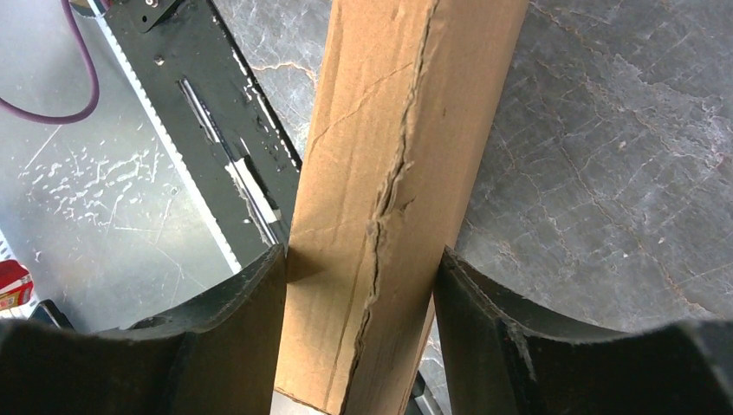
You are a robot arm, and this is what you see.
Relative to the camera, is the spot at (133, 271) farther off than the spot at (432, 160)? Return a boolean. True
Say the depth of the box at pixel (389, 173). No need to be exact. The depth is 12 centimeters.
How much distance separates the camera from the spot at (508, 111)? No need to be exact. Roughly 28 centimeters.
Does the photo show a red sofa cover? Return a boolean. False
